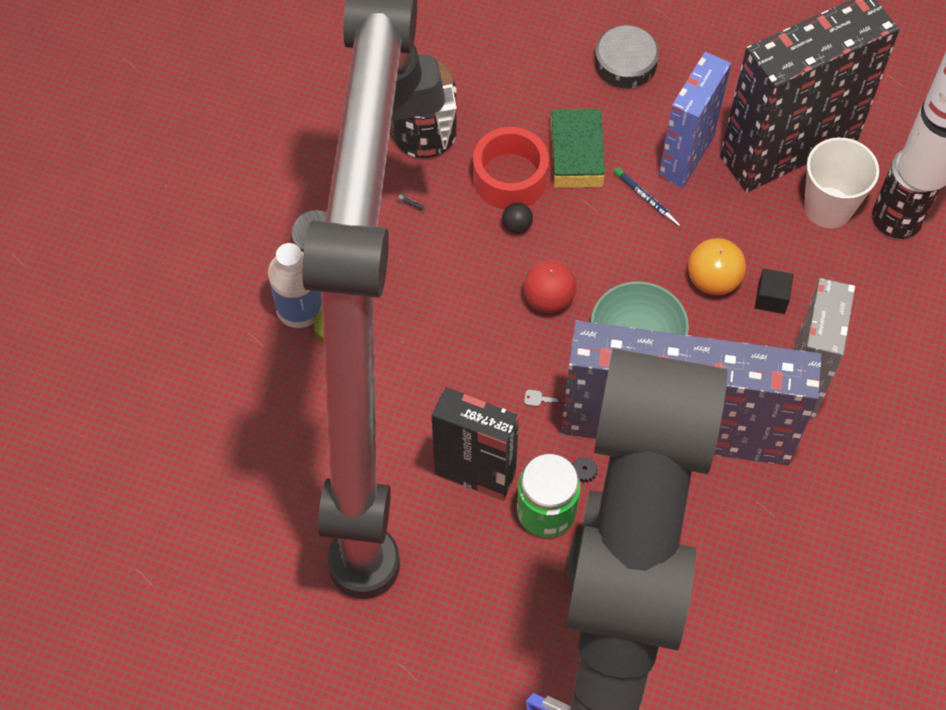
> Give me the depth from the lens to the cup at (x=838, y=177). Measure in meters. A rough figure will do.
2.1
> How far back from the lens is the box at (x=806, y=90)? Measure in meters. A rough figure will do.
2.0
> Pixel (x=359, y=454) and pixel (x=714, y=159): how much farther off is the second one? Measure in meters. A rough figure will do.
0.5
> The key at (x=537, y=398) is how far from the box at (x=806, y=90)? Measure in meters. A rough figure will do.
0.5
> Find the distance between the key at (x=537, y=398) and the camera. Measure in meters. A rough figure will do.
2.0
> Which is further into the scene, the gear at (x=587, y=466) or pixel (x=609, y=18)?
pixel (x=609, y=18)
